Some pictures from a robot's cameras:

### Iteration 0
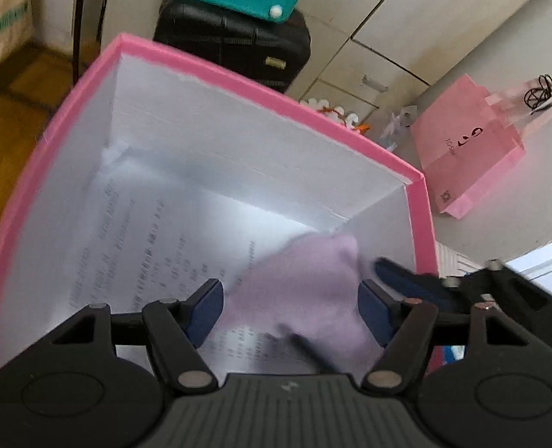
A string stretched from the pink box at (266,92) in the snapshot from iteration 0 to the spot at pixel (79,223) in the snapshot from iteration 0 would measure 141 mm.
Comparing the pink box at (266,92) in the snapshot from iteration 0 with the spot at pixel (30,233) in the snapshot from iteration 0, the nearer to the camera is the spot at pixel (30,233) in the snapshot from iteration 0.

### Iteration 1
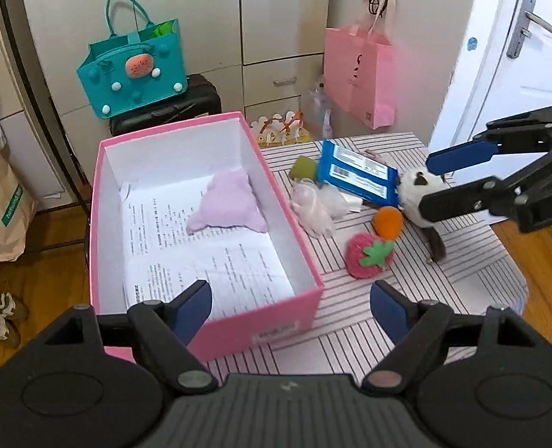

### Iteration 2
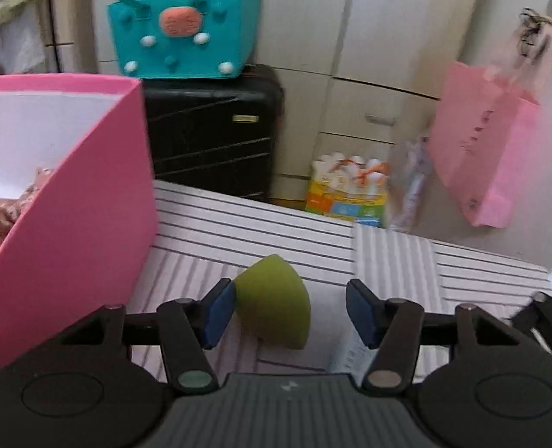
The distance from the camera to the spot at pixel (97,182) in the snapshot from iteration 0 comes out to 195 mm.
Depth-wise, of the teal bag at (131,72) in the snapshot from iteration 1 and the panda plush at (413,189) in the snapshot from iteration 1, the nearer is the panda plush.
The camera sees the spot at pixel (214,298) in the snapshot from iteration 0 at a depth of 136 mm.
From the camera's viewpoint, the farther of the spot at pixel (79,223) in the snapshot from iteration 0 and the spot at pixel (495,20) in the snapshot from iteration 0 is the spot at pixel (495,20) in the snapshot from iteration 0.
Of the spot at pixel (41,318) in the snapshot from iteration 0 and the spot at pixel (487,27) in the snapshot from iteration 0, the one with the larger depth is the spot at pixel (487,27) in the snapshot from iteration 0.
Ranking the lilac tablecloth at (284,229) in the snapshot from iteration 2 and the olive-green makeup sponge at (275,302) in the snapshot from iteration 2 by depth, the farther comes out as the lilac tablecloth.
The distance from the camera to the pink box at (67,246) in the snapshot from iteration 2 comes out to 105 mm.
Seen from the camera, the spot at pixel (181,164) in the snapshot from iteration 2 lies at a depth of 765 mm.
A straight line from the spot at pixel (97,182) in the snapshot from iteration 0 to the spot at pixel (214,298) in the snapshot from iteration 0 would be 127 mm long.
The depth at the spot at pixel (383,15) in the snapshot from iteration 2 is 671 mm.
